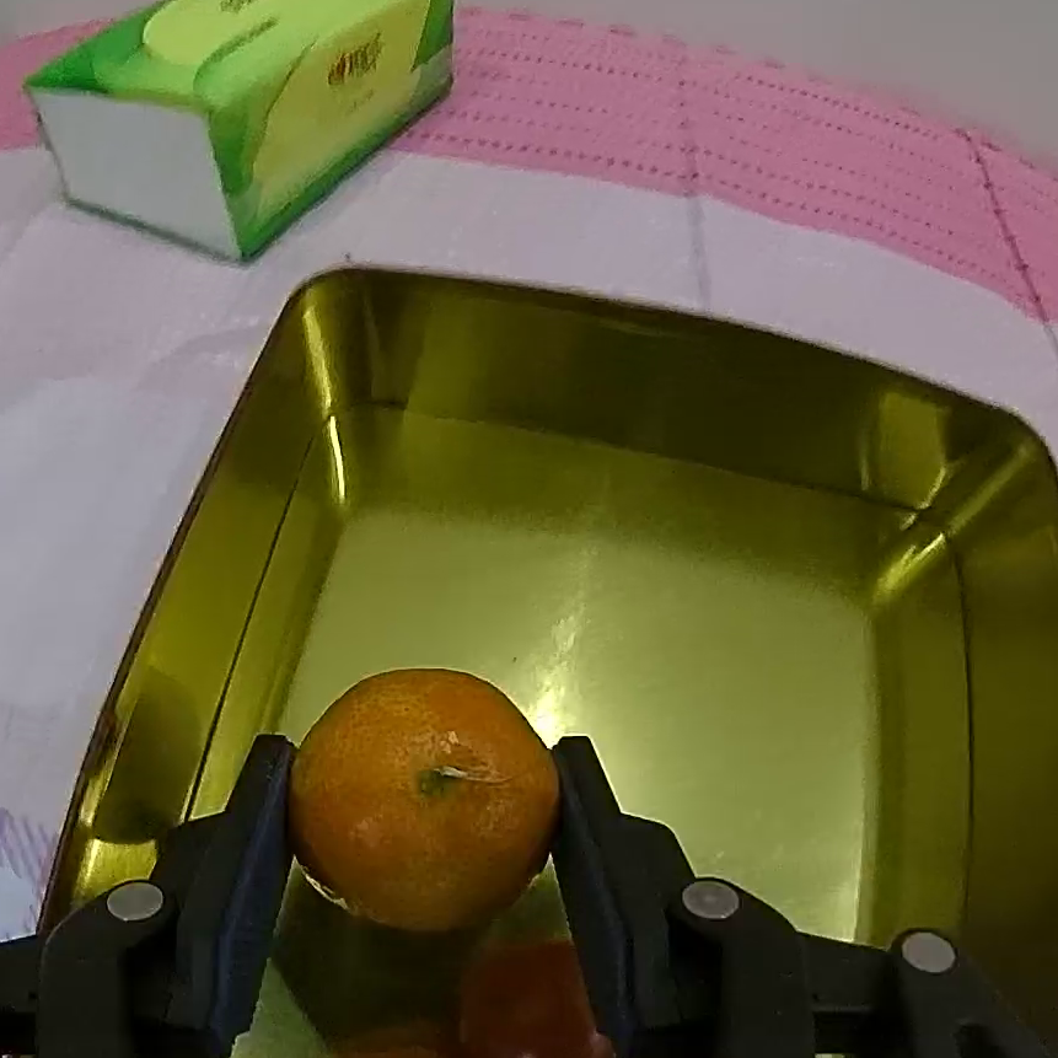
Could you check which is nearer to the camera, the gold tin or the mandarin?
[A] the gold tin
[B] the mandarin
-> B
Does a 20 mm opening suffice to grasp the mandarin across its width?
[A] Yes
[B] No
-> B
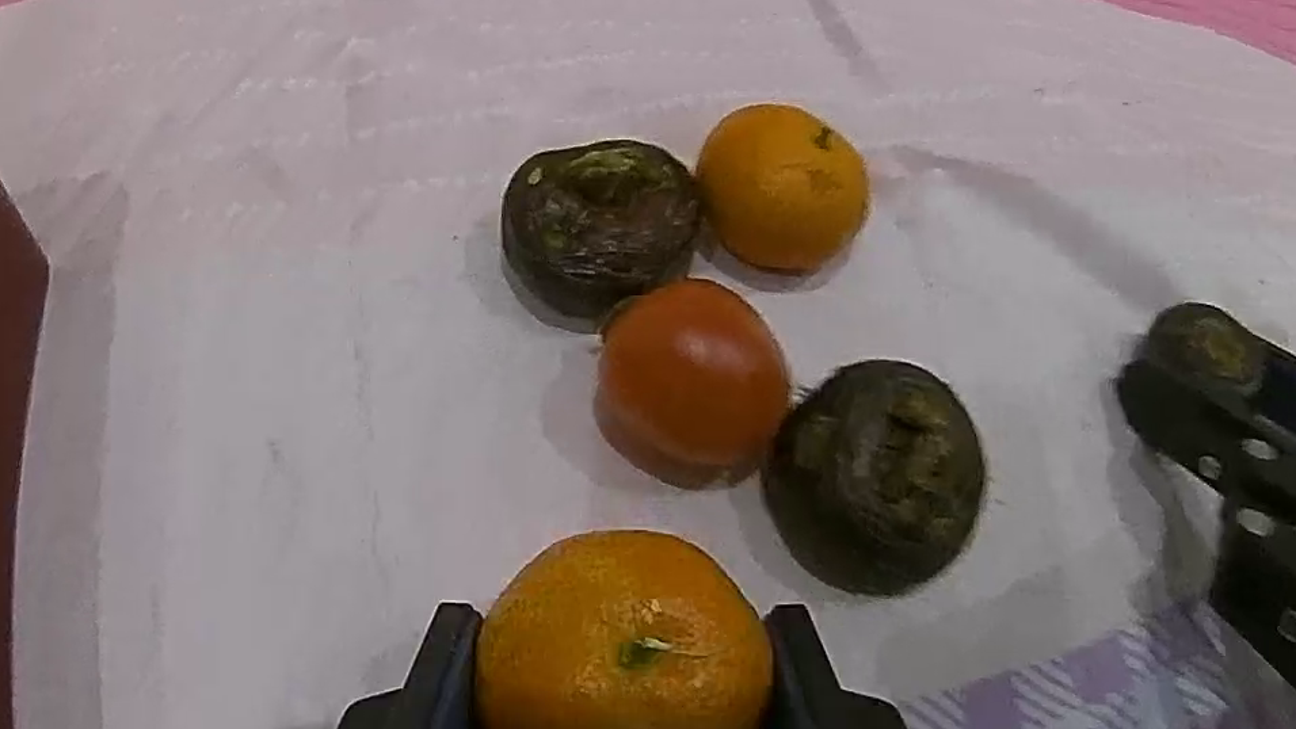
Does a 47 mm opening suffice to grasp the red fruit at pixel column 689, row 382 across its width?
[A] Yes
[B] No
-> A
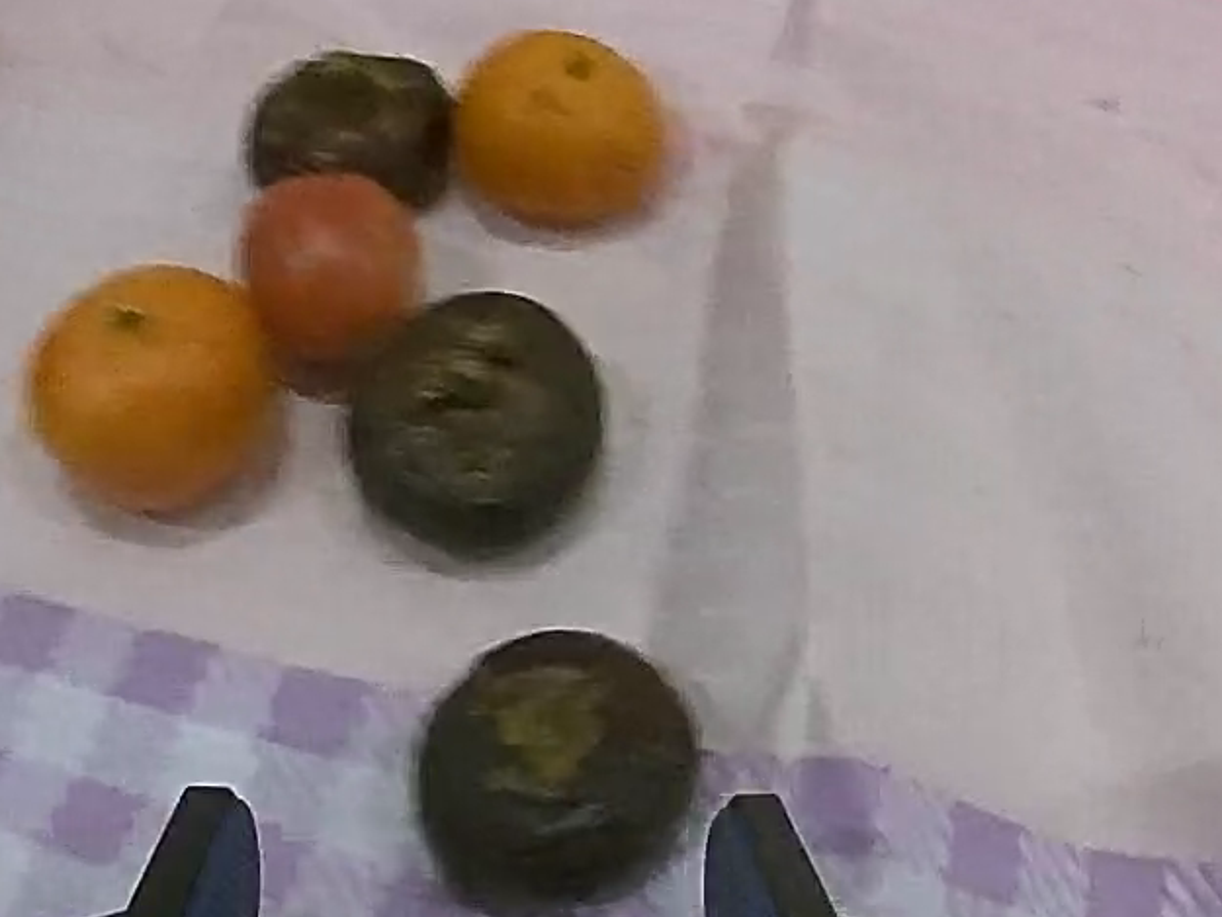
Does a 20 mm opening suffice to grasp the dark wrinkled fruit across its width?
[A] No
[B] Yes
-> A
